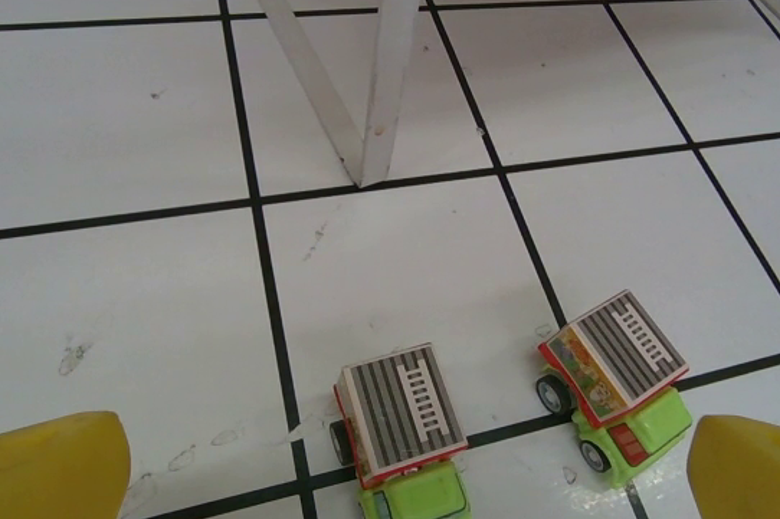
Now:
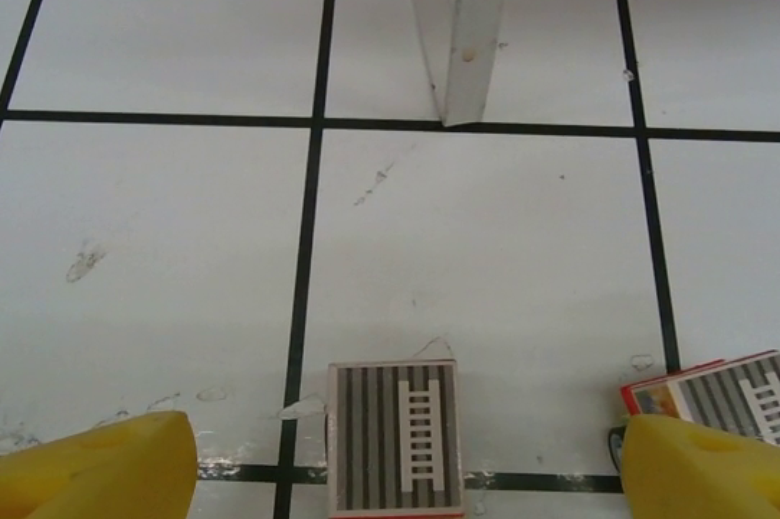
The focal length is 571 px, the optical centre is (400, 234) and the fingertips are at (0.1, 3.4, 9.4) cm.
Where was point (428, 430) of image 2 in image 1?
[427, 395]
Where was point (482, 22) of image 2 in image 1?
[388, 106]
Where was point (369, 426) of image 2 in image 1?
[384, 403]
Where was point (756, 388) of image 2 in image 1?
[622, 315]
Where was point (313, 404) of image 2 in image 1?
[312, 423]
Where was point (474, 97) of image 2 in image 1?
[382, 161]
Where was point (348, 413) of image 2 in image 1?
[367, 398]
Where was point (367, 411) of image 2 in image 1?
[380, 393]
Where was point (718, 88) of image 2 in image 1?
[542, 131]
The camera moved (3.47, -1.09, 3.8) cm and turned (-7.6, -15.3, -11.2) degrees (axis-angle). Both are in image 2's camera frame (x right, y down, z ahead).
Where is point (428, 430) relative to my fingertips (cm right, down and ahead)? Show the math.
Same point in image 1: (427, 395)
Lens distortion: small
With the camera's turn undone = (427, 395) rotated by (7.6, 15.3, 11.2) degrees = (556, 338)
Disparity in x = 556 - 428 = 128 px
Pixels from centre = 556 - 400 = 156 px
Depth = (focal length * move right - pixels from centre * move ahead) / disparity = (571 * 3.47 - 156 * 3.8) / 128 = (1981.37 - 592.8) / 128 = 1388.57 / 128 = 10.8 cm
Right of the camera = (x - centre x) * depth / focal length = (428 - 400) * 10.8 / 571 = 0.5 cm
Down from the camera = (y - centre y) * depth / focal length = (430 - 234) * 10.8 / 571 = 3.7 cm
Offset = (right, down, depth) - fingertips = (0.5, 3.7, 10.8) - (0.1, 3.4, 9.4) = (0.4, 0.3, 1.4) cm
Is that point where the fingertips would close? maybe
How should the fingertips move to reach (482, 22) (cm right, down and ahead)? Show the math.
Same point in image 1: (388, 106)
Lens distortion: small
With the camera's turn undone = (388, 106) rotated by (7.6, 15.3, 11.2) degrees = (581, 33)
Disparity in x = 581 - 482 = 99 px
Pixels from centre = 581 - 400 = 181 px
Depth = (focal length * move right - pixels from centre * move ahead) / disparity = (571 * 3.47 - 181 * 3.8) / 99 = (1981.37 - 687.8) / 99 = 1293.57 / 99 = 13.1 cm
Right of the camera = (x - centre x) * depth / focal length = (482 - 400) * 13.1 / 571 = 1.9 cm
Down from the camera = (y - centre y) * depth / focal length = (22 - 234) * 13.1 / 571 = -4.9 cm
Offset = (right, down, depth) - fingertips = (1.9, -4.9, 13.1) - (0.1, 3.4, 9.4) = (1.8, -8.3, 3.7) cm
Is that point where the fingertips would close? no
